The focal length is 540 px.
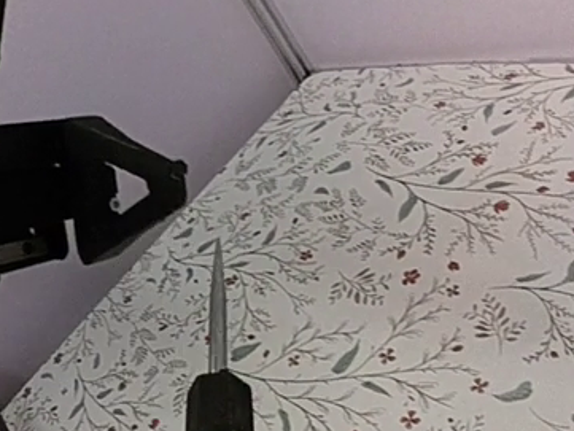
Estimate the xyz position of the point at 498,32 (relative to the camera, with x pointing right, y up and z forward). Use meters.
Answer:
(0.267, 0.223, 0.618)

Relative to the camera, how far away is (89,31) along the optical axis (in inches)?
26.93

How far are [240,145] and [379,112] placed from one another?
0.28 m

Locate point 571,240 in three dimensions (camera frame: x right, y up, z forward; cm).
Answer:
(23.1, -2.0, 40.0)

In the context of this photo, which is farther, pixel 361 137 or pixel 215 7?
pixel 215 7

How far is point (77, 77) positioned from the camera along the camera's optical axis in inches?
26.90

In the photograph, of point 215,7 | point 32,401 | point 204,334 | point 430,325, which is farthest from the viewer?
point 215,7

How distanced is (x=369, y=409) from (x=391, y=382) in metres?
0.03

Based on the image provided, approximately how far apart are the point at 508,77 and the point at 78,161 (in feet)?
1.74

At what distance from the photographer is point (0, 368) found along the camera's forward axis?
2.158 ft

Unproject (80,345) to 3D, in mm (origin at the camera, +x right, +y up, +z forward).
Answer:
(-259, -167, 640)

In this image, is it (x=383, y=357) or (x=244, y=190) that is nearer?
(x=383, y=357)

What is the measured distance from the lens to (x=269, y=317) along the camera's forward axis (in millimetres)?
517

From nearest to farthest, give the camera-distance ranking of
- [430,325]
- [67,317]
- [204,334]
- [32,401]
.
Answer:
[430,325] < [204,334] < [32,401] < [67,317]

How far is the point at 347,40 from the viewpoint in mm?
802

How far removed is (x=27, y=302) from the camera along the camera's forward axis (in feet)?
2.21

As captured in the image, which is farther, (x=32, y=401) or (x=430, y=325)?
(x=32, y=401)

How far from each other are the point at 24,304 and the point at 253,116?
0.47 metres

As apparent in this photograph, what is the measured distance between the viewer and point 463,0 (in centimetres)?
61.6

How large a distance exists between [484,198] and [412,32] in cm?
32.3

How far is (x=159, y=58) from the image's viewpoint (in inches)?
29.96

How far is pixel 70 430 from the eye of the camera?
0.53 metres

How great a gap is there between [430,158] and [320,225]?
138mm
